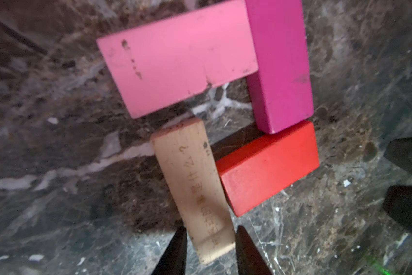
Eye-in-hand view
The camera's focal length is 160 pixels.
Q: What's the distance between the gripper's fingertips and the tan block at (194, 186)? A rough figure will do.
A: roughly 3 centimeters
